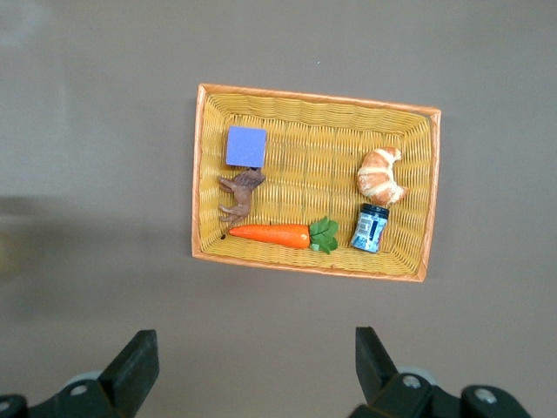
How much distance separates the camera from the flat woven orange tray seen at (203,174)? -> 54.9 cm.
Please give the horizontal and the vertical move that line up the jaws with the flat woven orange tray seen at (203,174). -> Left 11.1 cm, then up 7.3 cm.
